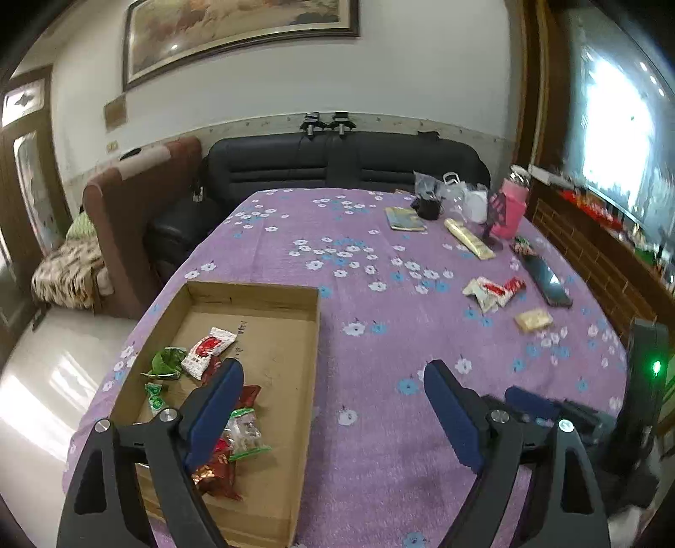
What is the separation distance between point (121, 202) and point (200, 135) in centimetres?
90.4

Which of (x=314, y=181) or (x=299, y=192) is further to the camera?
(x=314, y=181)

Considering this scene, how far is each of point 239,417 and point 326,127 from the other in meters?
1.634

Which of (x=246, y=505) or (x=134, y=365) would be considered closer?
(x=246, y=505)

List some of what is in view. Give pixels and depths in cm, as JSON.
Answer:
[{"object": "shallow cardboard tray", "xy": [291, 380], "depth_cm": 26.5}, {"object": "booklet", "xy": [404, 219], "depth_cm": 57.1}, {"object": "dark sofa", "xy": [337, 160], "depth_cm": 134.8}, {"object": "black phone", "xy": [548, 278], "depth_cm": 39.2}, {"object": "pink bottle", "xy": [512, 202], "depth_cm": 46.5}, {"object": "long yellow packet", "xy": [468, 238], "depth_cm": 48.9}]

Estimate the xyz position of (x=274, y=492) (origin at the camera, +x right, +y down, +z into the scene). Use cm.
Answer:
(-5.1, 17.4, 17.0)

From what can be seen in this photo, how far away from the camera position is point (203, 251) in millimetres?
455

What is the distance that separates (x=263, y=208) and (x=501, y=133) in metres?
1.807

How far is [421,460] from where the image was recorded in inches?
7.66

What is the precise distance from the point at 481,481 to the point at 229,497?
0.205m

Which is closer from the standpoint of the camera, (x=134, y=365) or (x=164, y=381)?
(x=134, y=365)

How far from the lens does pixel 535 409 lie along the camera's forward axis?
14.9cm

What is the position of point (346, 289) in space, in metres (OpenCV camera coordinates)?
(0.019, -0.002, 0.385)

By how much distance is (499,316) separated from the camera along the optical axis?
0.341 metres

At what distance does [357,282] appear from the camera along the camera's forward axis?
0.397 meters

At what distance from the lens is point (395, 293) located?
37.8 centimetres

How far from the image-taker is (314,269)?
1.376 ft

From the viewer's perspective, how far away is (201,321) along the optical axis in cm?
32.2
